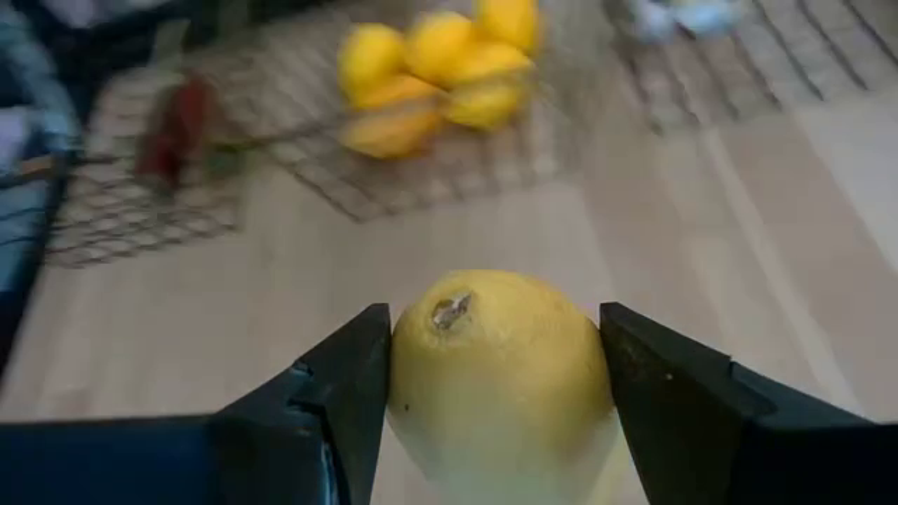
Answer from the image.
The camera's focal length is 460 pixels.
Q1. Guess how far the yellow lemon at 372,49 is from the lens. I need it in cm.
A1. 36.0cm.

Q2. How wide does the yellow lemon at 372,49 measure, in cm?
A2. 5.8cm.

